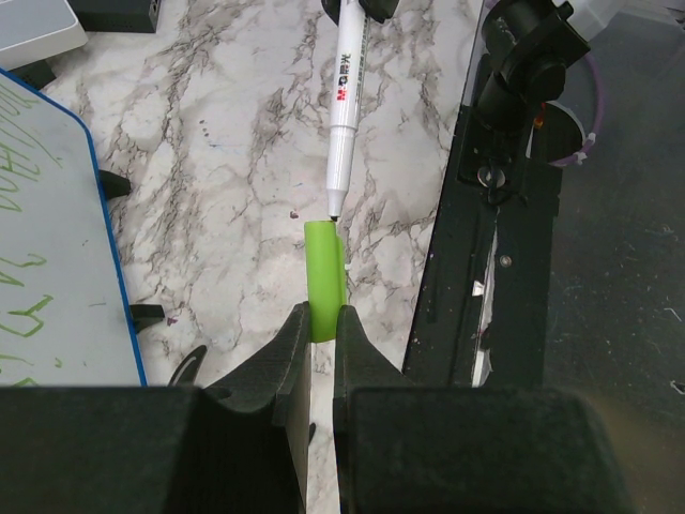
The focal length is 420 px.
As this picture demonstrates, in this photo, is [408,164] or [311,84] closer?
[408,164]

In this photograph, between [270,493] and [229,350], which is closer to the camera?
[270,493]

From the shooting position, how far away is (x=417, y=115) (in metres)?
0.488

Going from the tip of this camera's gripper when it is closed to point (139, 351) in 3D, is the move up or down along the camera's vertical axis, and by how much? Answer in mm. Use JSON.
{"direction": "down", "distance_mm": 54}

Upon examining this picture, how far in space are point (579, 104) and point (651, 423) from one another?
37.0cm

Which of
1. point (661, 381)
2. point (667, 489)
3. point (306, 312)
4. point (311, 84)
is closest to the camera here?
point (306, 312)

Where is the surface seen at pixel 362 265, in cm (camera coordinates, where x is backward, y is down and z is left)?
(-40.8, 0.3, -1.6)

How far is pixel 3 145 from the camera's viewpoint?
12.30 inches

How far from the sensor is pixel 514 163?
0.461 metres

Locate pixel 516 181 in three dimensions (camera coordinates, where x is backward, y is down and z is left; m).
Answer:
(-0.451, -0.087, -0.184)

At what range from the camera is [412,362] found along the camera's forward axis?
375mm

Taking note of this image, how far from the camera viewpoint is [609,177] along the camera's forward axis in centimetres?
47.2

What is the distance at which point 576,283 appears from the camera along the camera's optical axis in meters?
0.418

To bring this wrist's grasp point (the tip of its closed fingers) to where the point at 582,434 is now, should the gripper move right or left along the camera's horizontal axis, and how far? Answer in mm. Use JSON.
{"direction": "right", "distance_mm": 25}

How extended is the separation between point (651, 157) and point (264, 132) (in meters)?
0.450

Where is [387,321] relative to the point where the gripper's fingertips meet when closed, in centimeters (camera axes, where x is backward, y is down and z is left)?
(-23.9, 3.6, -4.5)

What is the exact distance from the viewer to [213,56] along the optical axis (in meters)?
0.499

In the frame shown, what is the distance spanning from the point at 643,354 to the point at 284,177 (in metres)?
0.393

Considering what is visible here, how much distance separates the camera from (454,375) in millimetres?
374

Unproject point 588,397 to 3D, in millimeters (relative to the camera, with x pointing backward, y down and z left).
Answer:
(-374, 122, -218)

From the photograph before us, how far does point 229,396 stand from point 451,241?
1.244 feet

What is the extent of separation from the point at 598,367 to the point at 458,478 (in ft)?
1.408

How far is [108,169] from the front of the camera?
0.427 meters

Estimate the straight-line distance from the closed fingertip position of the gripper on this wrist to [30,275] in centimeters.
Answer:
24.7

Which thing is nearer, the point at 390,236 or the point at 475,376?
the point at 475,376

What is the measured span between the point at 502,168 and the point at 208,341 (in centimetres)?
35.1

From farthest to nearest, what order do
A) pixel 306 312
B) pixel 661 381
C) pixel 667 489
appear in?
1. pixel 661 381
2. pixel 667 489
3. pixel 306 312
